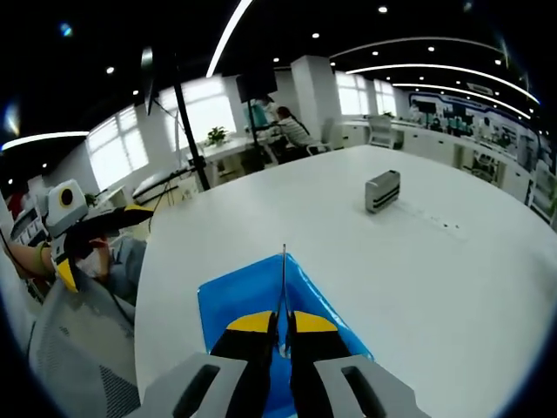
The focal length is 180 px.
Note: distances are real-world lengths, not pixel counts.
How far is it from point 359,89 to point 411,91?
2356mm

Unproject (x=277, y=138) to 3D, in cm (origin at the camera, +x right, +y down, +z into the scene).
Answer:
(-4.5, -101.1, 202.5)

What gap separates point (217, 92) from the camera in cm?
319.2

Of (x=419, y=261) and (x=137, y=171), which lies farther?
(x=137, y=171)

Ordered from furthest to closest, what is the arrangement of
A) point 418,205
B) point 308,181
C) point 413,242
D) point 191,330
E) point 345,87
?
point 345,87 > point 308,181 > point 418,205 > point 413,242 > point 191,330

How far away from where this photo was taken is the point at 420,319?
14.8cm

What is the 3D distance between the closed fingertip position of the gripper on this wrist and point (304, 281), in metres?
0.060

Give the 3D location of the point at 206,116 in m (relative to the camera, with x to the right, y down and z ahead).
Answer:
(-1.643, -2.359, 3.327)

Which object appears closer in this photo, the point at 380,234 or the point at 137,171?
the point at 380,234

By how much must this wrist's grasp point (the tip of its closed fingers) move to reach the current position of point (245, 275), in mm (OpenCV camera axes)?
(-46, 2, 87)

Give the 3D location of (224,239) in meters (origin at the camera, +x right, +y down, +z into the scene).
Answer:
(-0.115, 0.035, 0.364)

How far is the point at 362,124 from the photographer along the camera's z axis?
2479 millimetres

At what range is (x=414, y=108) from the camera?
346.0 centimetres

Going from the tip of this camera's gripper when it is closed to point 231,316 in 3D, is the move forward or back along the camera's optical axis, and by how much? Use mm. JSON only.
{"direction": "forward", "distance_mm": 79}

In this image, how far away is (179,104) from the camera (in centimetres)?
61.7

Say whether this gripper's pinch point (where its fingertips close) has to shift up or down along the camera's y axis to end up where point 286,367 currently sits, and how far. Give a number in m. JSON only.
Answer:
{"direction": "down", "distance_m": 0.084}

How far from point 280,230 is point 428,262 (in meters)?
0.276

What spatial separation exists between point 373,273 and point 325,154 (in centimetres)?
73.2

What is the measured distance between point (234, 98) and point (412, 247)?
4502 millimetres

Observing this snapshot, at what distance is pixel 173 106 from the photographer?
113.29 inches

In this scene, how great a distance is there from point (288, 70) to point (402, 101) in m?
4.930

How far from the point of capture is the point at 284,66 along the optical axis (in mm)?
3357

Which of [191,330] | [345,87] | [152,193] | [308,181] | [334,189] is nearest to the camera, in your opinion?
[191,330]

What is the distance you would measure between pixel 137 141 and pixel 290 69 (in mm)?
4045

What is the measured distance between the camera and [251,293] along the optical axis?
8.77 inches

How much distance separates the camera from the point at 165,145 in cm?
316.3

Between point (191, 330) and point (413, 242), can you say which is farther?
point (413, 242)
